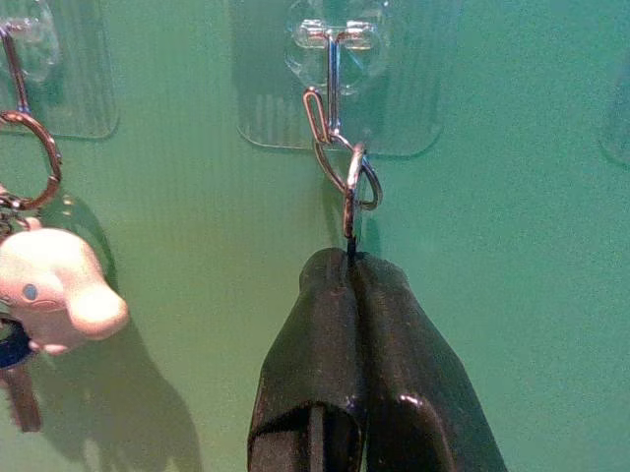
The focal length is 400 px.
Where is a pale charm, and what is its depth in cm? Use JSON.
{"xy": [54, 289], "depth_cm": 12.4}
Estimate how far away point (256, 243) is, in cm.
12.8
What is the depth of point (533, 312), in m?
0.122
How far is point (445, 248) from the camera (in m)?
0.117
